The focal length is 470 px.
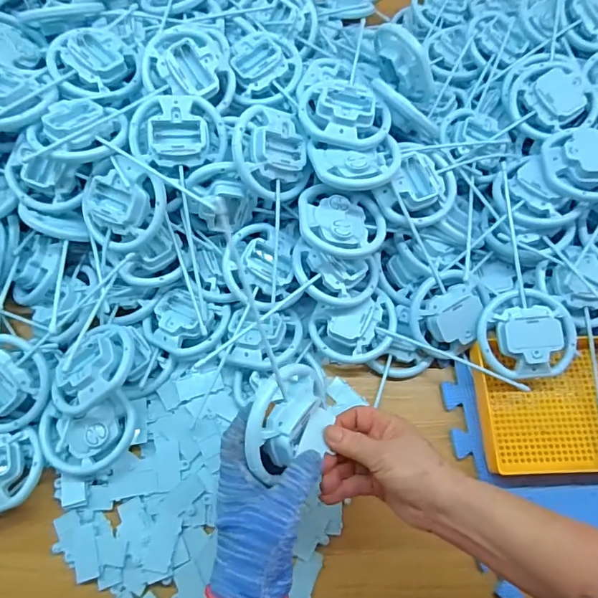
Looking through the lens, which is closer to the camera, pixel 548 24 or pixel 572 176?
pixel 572 176

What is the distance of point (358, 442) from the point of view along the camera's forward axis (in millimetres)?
392

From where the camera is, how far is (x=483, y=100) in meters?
0.655

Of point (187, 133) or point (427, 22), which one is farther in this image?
point (427, 22)

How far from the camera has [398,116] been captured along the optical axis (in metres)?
0.566

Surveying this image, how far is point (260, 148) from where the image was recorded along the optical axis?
505 mm

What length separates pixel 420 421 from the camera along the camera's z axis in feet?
1.833

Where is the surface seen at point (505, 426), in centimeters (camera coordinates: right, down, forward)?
(24.1, 14.9, 54.4)

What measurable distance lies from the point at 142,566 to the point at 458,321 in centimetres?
43.3

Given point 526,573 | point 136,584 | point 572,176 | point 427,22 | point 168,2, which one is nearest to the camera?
point 526,573

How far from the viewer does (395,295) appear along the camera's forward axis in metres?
0.576

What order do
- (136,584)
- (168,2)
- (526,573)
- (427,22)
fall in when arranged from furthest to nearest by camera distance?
(427,22), (168,2), (136,584), (526,573)

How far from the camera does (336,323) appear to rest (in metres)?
0.554

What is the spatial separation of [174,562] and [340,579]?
0.578ft

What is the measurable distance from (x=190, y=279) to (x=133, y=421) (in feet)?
0.559

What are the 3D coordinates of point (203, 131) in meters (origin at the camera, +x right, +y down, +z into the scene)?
(-0.107, -0.187, 0.521)

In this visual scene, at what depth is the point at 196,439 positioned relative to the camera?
0.528 metres

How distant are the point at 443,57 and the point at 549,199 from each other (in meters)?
0.298

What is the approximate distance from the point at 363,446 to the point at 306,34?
0.591 m

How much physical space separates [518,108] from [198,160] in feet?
1.360

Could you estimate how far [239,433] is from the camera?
0.377m

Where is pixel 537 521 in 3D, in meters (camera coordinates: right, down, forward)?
(0.170, 0.159, 0.334)
